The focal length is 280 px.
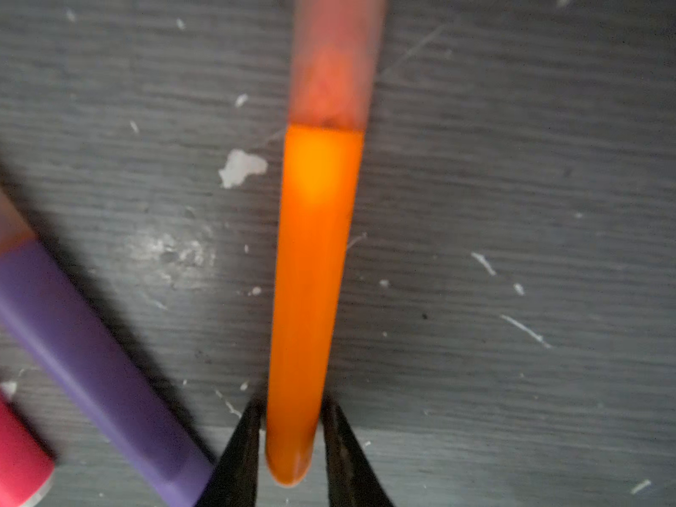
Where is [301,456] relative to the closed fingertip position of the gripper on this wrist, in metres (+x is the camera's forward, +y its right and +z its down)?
(-0.012, 0.005, 0.004)

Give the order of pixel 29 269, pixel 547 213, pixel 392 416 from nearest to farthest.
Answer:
pixel 29 269, pixel 547 213, pixel 392 416

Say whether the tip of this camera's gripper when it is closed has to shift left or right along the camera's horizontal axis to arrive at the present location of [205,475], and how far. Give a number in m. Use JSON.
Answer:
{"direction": "left", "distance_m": 0.030}

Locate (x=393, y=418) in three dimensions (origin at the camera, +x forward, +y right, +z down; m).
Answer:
(0.100, 0.018, 0.053)

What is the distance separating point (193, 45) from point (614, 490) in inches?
7.82

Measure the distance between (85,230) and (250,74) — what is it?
54 millimetres

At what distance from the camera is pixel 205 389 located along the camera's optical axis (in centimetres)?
8.6

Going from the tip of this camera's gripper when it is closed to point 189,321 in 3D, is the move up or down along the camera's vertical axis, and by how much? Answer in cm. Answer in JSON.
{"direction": "up", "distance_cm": 3.3}

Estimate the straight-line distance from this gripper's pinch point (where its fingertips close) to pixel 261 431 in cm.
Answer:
1.3

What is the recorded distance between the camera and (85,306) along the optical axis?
0.066 meters

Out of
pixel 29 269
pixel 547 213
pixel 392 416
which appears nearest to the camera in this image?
pixel 29 269

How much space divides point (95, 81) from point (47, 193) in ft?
0.092

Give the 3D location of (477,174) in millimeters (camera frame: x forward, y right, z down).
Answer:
(71, 31, -17)

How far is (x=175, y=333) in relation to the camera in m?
0.077

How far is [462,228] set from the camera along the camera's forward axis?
0.076m

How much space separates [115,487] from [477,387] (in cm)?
14.0

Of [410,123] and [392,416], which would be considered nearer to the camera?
[410,123]

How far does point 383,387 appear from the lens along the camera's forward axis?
0.094 m

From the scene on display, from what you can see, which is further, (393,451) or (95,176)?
(393,451)

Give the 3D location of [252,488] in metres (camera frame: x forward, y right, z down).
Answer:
(0.074, -0.023, 0.060)

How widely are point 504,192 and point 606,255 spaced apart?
34 millimetres

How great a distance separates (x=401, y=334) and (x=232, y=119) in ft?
0.228

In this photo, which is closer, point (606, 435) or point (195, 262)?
point (195, 262)

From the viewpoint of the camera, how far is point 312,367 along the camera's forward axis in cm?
6.7

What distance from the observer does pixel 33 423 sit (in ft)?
0.273

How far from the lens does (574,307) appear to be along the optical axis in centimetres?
9.0

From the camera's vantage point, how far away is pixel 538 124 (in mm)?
68
